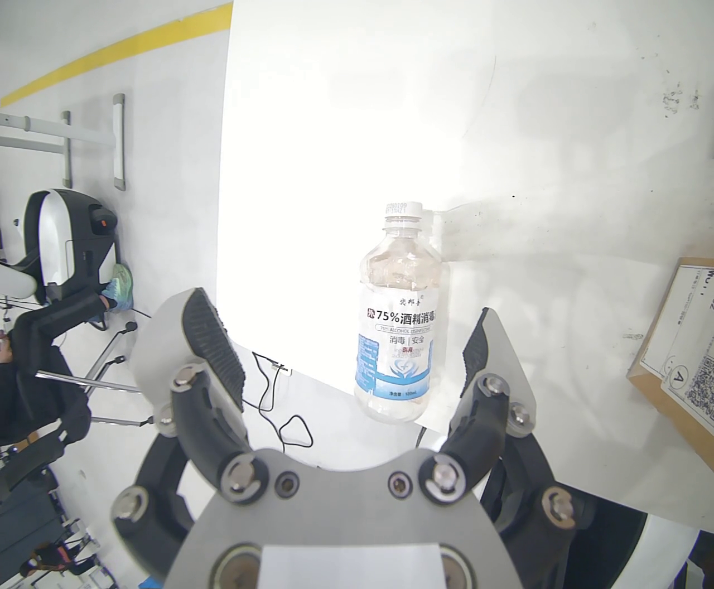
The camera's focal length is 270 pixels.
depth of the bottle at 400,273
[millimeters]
197 mm
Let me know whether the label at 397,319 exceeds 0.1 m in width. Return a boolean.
False
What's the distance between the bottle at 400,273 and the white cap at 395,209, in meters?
0.048 m
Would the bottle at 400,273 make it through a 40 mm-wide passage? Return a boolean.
False
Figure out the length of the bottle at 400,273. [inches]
6.8 in
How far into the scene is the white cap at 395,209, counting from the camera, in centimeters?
19.8 cm
